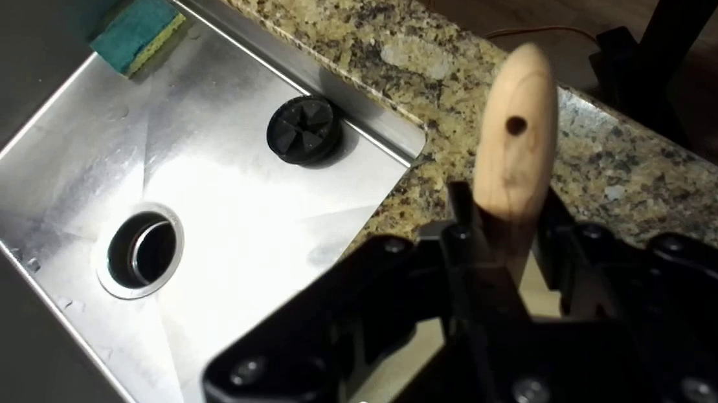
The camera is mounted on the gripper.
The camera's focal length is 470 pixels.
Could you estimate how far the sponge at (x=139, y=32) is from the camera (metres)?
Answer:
0.623
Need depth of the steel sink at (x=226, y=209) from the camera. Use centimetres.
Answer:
55.7
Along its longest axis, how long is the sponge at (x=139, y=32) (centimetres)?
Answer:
11.0
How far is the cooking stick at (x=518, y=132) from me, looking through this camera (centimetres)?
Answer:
13.5
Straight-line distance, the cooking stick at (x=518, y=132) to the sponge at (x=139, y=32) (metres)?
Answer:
0.650
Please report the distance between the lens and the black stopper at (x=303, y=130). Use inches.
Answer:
21.1
